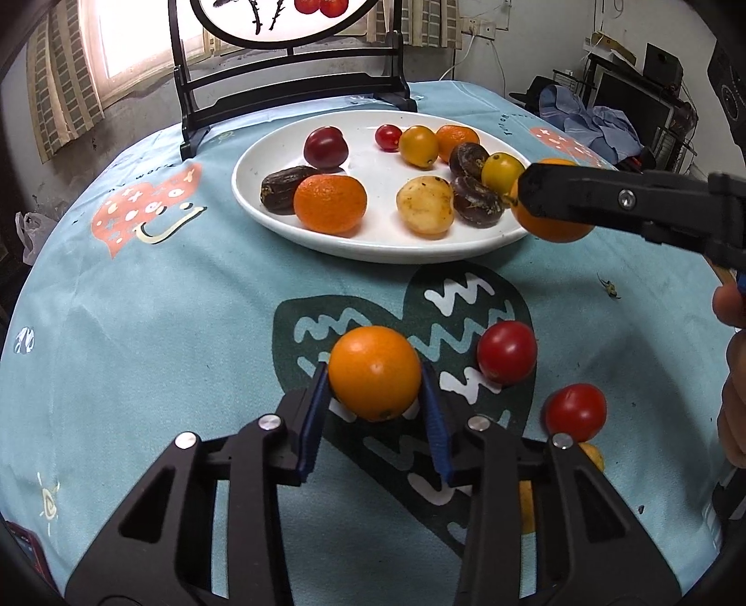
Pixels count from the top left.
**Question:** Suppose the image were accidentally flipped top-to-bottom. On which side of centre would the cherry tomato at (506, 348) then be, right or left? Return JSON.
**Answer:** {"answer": "right"}

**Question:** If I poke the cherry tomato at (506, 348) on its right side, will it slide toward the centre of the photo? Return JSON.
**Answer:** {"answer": "yes"}

